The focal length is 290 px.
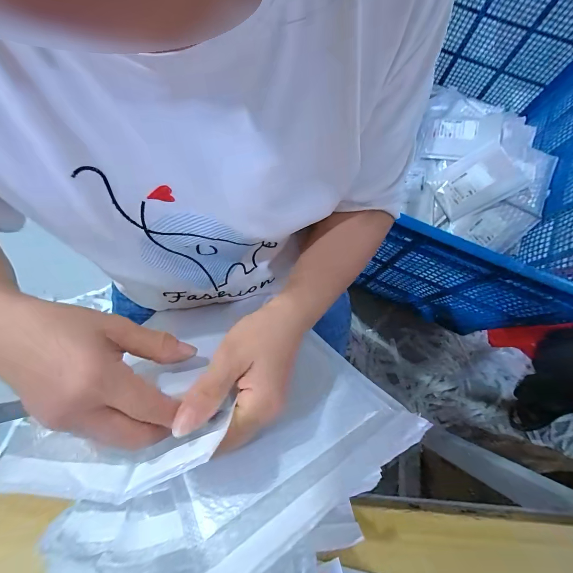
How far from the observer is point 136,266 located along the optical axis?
282 millimetres

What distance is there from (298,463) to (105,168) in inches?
10.20

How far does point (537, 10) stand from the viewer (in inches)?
34.30

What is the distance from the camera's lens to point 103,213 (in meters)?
0.22

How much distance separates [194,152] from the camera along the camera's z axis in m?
0.20

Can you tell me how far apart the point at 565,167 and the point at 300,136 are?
1013 mm

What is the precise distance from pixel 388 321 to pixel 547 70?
977 millimetres

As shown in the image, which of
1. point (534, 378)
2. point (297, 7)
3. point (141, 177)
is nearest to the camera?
point (297, 7)

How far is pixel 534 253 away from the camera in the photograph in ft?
2.65

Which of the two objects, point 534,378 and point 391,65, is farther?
point 534,378

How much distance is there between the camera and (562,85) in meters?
0.94

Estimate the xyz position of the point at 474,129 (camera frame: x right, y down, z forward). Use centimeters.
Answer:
(57.9, -48.3, 88.1)

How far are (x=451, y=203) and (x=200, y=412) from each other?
0.93 m

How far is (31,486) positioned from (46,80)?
0.25 meters

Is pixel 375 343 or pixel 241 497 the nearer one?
pixel 241 497

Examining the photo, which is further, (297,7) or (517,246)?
(517,246)

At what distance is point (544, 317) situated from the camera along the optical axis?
0.64 metres

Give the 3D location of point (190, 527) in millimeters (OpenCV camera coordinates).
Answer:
(-61, 153, 182)

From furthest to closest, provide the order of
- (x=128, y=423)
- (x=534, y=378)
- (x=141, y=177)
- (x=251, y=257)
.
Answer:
(x=534, y=378) → (x=251, y=257) → (x=141, y=177) → (x=128, y=423)

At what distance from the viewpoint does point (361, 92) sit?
197 mm

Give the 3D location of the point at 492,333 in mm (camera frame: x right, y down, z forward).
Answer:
(738, 169, 1026)

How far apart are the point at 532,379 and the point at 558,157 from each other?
700 millimetres

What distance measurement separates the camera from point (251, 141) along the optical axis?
20.3 centimetres
